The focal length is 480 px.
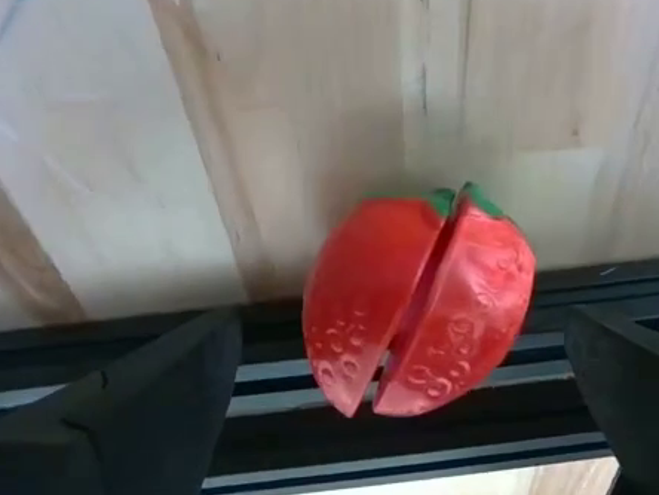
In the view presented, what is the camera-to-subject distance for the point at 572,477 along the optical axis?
20.6 cm

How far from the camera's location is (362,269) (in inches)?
3.41

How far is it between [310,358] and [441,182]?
4.9 cm

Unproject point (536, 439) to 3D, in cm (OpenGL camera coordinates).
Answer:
(6.2, -5.7, -13.9)

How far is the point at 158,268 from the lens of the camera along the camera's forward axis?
4.96 inches

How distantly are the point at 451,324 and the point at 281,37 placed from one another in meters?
0.06

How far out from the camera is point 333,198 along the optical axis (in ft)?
0.37

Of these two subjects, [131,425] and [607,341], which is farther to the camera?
[607,341]

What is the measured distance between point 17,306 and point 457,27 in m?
0.13

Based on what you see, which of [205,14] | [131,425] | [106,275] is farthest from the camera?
[106,275]

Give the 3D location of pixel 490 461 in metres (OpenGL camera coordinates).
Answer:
(0.050, -0.067, -0.147)

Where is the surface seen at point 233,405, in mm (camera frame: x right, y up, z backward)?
(-26, -43, -135)

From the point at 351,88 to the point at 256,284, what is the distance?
5.9cm

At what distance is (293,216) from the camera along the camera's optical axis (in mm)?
116

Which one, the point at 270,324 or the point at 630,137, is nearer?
the point at 630,137

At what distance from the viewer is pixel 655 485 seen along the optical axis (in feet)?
0.25

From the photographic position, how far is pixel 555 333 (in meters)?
0.12

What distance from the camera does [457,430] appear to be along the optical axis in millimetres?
143

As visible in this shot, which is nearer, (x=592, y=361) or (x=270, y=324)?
(x=592, y=361)

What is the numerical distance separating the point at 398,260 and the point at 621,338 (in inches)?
1.73

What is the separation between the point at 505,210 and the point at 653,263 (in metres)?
0.05

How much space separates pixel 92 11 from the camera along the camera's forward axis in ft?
0.28

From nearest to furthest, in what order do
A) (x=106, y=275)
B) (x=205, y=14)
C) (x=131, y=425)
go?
(x=131, y=425)
(x=205, y=14)
(x=106, y=275)
